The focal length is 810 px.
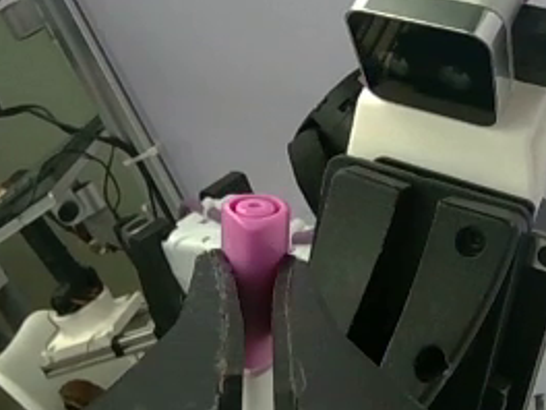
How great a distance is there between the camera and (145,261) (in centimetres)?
53.5

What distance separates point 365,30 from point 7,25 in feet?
2.157

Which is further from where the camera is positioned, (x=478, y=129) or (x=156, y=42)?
(x=156, y=42)

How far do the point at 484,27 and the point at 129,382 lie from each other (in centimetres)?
14.2

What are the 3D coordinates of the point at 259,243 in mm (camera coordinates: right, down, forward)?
(-2, 7, 142)

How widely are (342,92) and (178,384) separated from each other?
24.5cm

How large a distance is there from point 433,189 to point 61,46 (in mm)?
612

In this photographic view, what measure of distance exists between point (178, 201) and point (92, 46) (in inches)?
6.83

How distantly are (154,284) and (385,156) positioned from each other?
0.326 metres

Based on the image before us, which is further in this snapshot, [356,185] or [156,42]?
[156,42]

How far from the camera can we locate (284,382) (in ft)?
0.299

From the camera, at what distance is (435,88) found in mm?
223

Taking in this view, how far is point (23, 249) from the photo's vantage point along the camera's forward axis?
2663 millimetres

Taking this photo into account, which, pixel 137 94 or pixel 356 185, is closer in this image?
pixel 356 185

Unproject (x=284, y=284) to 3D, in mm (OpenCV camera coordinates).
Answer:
(2, 12, 127)

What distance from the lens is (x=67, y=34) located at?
0.753 meters

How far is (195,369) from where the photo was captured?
93 millimetres

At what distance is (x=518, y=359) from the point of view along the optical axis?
0.738 ft

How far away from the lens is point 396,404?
8.3 cm

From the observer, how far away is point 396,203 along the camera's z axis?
0.218 metres

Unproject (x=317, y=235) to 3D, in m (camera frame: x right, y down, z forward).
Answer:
(0.012, 0.008, 0.227)
